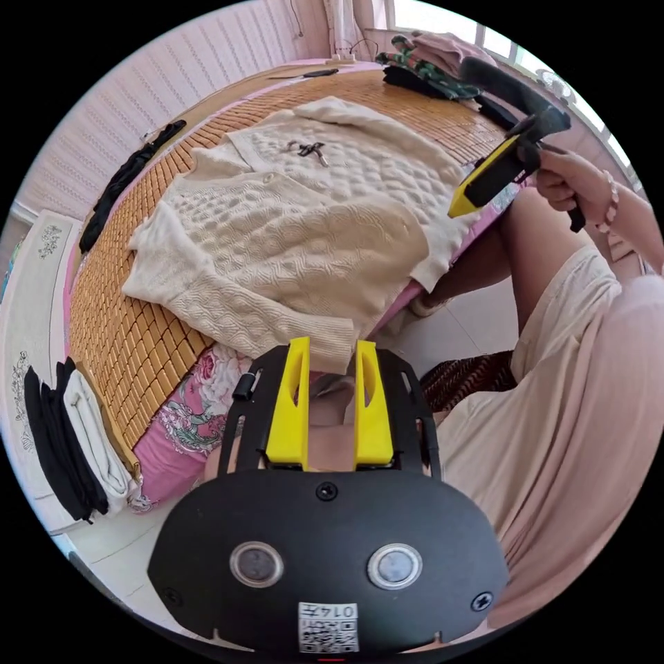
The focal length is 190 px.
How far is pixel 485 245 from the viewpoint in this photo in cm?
31.7

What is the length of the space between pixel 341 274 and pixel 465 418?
209 millimetres

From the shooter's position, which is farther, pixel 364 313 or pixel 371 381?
pixel 364 313

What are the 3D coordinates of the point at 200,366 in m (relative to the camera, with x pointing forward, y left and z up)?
(0.225, 0.180, -0.037)

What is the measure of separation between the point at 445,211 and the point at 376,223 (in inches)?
5.15

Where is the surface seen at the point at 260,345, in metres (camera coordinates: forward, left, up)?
(0.213, 0.085, -0.007)

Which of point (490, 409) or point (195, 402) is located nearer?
point (490, 409)

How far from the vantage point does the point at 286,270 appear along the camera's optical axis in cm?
22.1

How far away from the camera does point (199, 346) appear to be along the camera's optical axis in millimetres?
222

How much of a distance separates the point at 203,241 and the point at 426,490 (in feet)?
1.141

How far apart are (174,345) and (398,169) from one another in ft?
1.400

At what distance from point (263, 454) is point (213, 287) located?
0.230 m

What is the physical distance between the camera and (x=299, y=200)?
22.1 cm

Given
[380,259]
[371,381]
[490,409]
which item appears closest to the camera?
[371,381]

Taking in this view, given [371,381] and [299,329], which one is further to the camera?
[299,329]

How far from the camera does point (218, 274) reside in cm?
22.3

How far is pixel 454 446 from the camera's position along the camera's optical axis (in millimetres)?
141

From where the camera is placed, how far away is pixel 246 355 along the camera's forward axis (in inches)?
8.51

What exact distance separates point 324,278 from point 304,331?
6.7cm

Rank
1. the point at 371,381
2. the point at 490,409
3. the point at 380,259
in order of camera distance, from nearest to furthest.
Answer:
the point at 371,381 → the point at 490,409 → the point at 380,259

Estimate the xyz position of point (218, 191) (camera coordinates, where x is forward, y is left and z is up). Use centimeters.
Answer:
(24.0, 19.7, 25.1)

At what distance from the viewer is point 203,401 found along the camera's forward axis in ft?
0.734

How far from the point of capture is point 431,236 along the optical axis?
22.2cm
